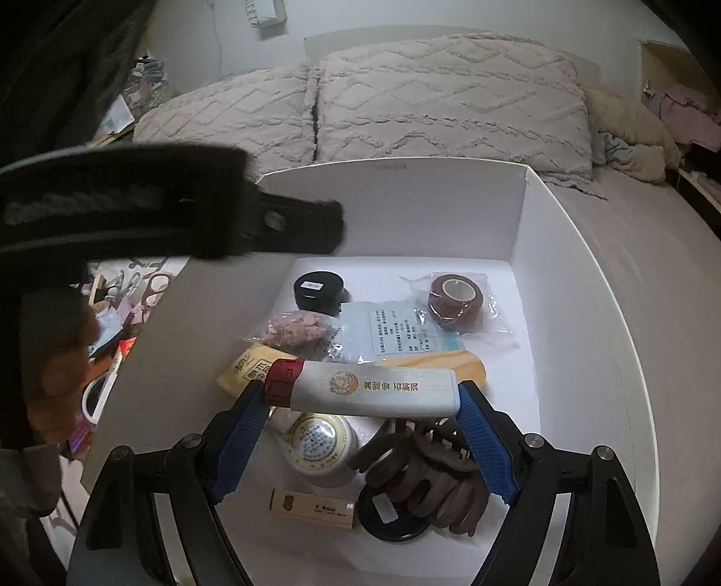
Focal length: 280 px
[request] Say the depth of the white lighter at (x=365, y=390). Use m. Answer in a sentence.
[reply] It's about 0.106m away.
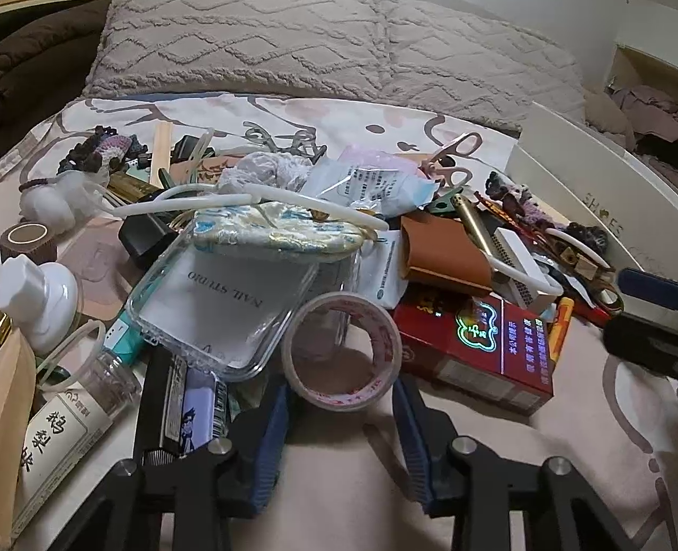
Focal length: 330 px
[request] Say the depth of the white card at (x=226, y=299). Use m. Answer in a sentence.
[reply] It's about 0.132m away.
